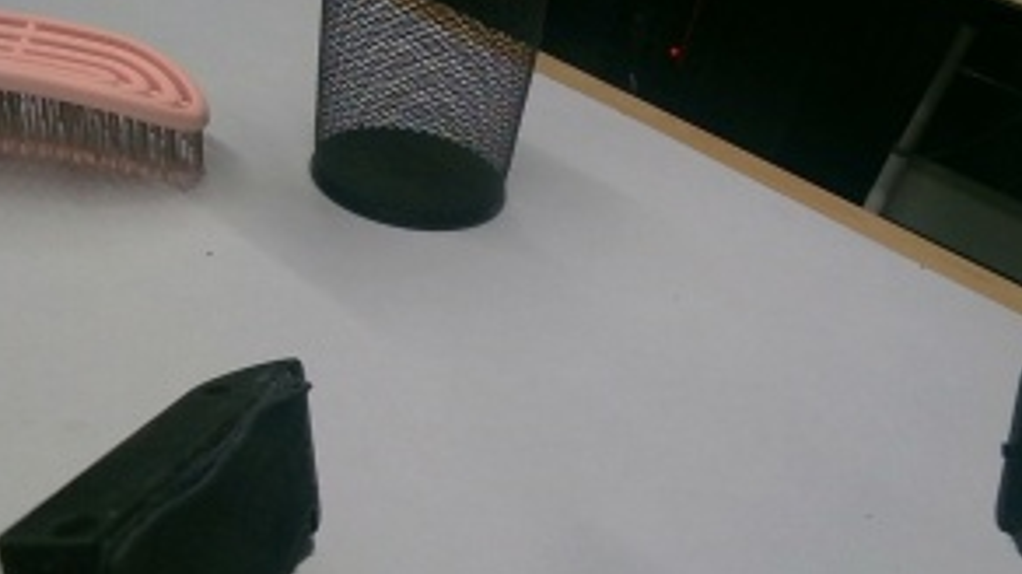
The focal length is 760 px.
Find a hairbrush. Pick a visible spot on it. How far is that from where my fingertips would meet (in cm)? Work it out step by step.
Where the fingertips would meet: pixel (653, 383), depth ≈ 11.2 cm
Hairbrush: pixel (26, 78), depth ≈ 25.3 cm
Ahead = object depth - fingertip depth = 25.3 - 11.2 = 14.1 cm
Right of the fingertips ≈ -19.9 cm
Down from the fingertips ≈ -9.4 cm
Total distance = √(ahead² + right² + down²) = √(14.1² + (-19.9)² + (-9.4)²) = 26.1 cm
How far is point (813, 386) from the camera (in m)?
0.29
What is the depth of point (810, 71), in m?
1.67
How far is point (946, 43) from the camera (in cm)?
148.2
